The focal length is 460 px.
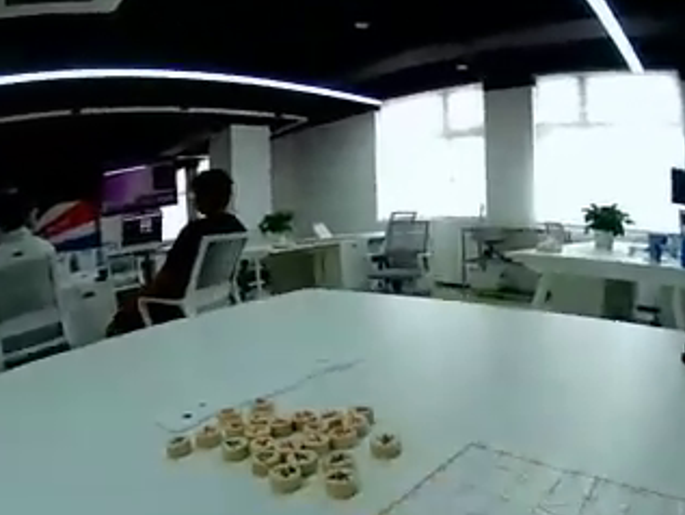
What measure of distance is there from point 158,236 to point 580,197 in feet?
13.02

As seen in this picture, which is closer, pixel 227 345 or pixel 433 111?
pixel 227 345

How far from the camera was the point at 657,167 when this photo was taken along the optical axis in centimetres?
371.0

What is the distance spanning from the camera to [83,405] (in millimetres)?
541

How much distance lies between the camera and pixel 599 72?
404.3 centimetres

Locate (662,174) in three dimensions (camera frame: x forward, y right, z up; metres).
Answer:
(3.681, 3.051, 0.998)

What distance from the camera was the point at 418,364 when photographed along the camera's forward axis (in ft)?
1.99

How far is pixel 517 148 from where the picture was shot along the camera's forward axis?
4782 millimetres

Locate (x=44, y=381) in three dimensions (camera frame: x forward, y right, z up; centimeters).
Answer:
(66.0, -53.1, -18.0)

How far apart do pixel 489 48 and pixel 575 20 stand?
98.2 centimetres

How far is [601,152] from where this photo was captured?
4117 mm

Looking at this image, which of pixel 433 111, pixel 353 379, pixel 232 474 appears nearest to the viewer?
pixel 232 474

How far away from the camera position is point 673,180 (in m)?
3.39

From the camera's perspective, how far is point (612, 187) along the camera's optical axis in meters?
4.06

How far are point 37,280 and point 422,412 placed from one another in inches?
93.53

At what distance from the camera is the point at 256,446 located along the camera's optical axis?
1.258 feet

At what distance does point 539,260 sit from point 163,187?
8.296 ft

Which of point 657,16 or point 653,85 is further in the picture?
point 653,85

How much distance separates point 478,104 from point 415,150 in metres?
1.00

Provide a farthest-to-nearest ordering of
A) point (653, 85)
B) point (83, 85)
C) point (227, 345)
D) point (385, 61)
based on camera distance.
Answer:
1. point (385, 61)
2. point (83, 85)
3. point (653, 85)
4. point (227, 345)

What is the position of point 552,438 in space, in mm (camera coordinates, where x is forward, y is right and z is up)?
(367, 193, -162)

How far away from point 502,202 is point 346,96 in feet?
7.61

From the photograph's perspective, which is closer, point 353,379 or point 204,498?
point 204,498
